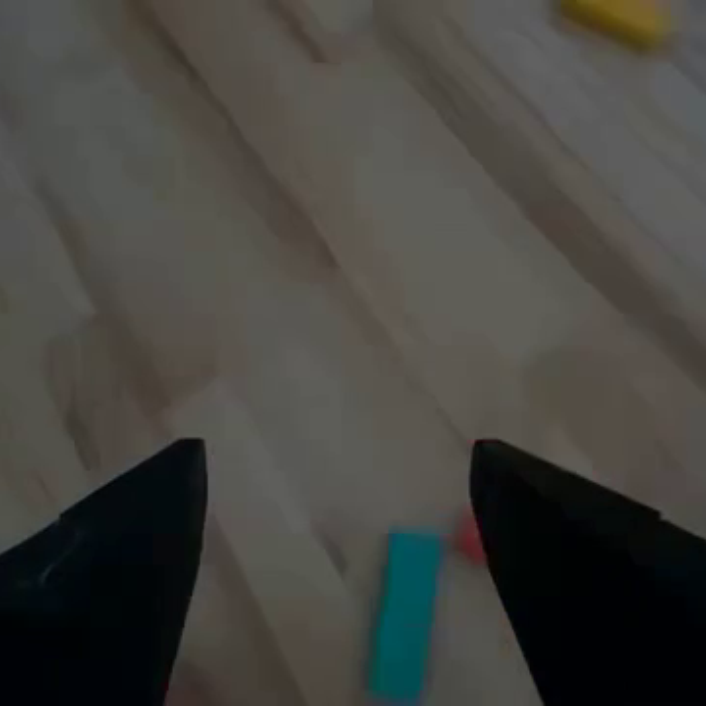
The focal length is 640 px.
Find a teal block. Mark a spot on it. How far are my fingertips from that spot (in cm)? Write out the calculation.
Where the fingertips would meet: pixel (345, 465), depth ≈ 10.9 cm
Teal block: pixel (401, 612), depth ≈ 30.1 cm
Forward = object depth - fingertip depth = 30.1 - 10.9 = 19.2 cm
Right of the fingertips ≈ 4.5 cm
Down from the fingertips ≈ 10.2 cm
Distance = √(forward² + right² + down²) = √(19.2² + 4.5² + 10.2²) = 22.2 cm
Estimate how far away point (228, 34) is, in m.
0.460
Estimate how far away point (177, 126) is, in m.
0.436
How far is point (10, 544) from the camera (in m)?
0.347
